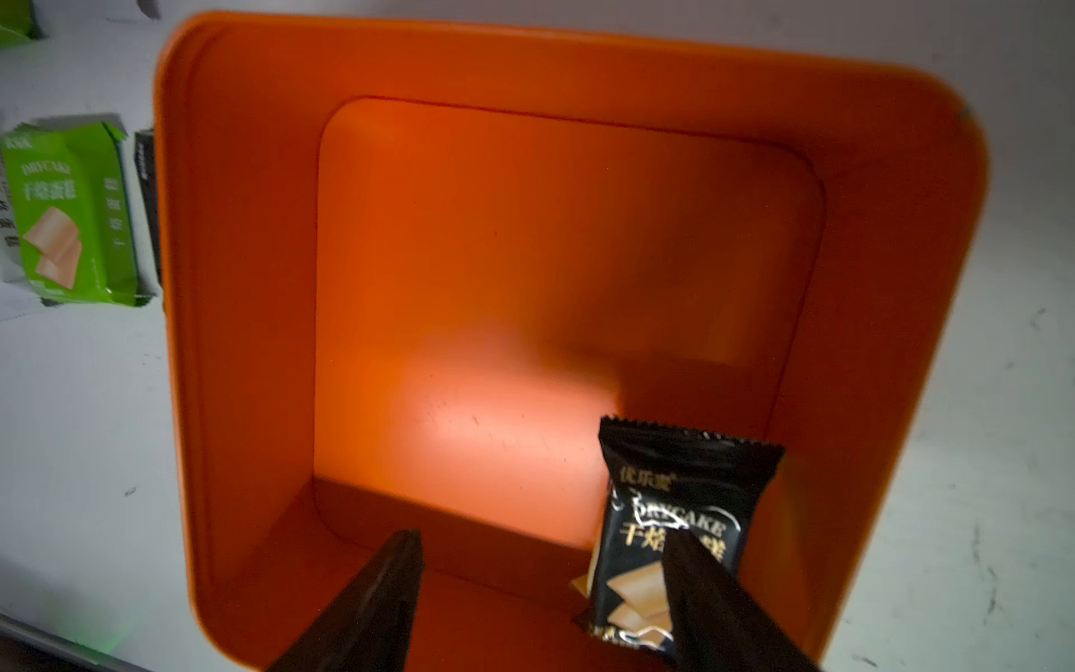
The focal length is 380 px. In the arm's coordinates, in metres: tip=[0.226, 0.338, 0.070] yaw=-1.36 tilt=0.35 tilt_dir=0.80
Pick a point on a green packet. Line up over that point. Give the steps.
Green packet: pixel (98, 243)
Spot straight below the gripper: (568, 442)
Offset right in the image ≈ -0.197 m
Offset up in the image ≈ 0.072 m
Image right, in the arm's axes = (cos(yaw), sin(yaw)) = (cos(-1.36), sin(-1.36)) = (0.209, -0.978)
Image up, in the arm's axes = (-sin(yaw), cos(yaw)) = (0.978, 0.209)
Move = offset right * image right + offset up * image up = -0.197 * (0.209, -0.978) + 0.072 * (0.978, 0.209) = (0.029, 0.208) m
Target = tip + move = (0.226, 0.338) + (0.029, 0.208) = (0.255, 0.546) m
Distance to move = sqrt(0.029^2 + 0.208^2) = 0.210 m
Already lined up (within 0.02 m)? 0.210 >= 0.02, so no
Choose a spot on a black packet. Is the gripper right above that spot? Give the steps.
Black packet: pixel (688, 479)
Spot straight below the gripper: (568, 442)
Offset right in the image ≈ 0.040 m
Offset up in the image ≈ 0.006 m, after correcting for the viewing angle (in raw pixels, the point is below the landing spot)
Image right, in the arm's axes = (cos(yaw), sin(yaw)) = (cos(-1.36), sin(-1.36)) = (0.209, -0.978)
Image up, in the arm's axes = (-sin(yaw), cos(yaw)) = (0.978, 0.209)
Move = offset right * image right + offset up * image up = 0.040 * (0.209, -0.978) + 0.006 * (0.978, 0.209) = (0.014, -0.038) m
Target = tip + move = (0.226, 0.338) + (0.014, -0.038) = (0.240, 0.300) m
Distance to move = sqrt(0.014^2 + (-0.038)^2) = 0.040 m
Lined up (within 0.02 m)? 0.040 >= 0.02, so no
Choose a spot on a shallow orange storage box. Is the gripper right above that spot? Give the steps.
Shallow orange storage box: pixel (498, 234)
Spot straight below the gripper: (568, 442)
Offset right in the image ≈ -0.028 m
Offset up in the image ≈ 0.075 m
Image right, in the arm's axes = (cos(yaw), sin(yaw)) = (cos(-1.36), sin(-1.36)) = (0.209, -0.978)
Image up, in the arm's axes = (-sin(yaw), cos(yaw)) = (0.978, 0.209)
Move = offset right * image right + offset up * image up = -0.028 * (0.209, -0.978) + 0.075 * (0.978, 0.209) = (0.067, 0.043) m
Target = tip + move = (0.226, 0.338) + (0.067, 0.043) = (0.293, 0.381) m
Distance to move = sqrt(0.067^2 + 0.043^2) = 0.080 m
Lined up (within 0.02 m)? 0.080 >= 0.02, so no
